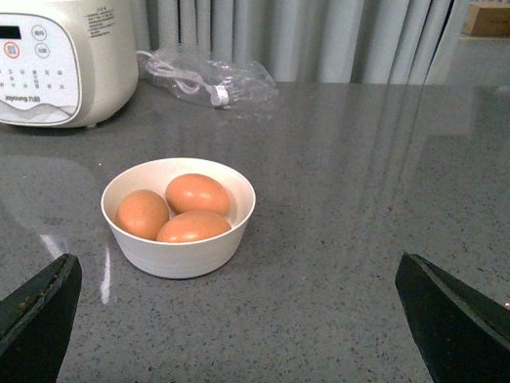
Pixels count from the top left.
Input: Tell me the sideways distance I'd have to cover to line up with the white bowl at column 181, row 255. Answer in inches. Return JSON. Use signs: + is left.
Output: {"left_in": 0.8}
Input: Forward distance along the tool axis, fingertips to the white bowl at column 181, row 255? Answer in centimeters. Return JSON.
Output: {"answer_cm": 12.6}
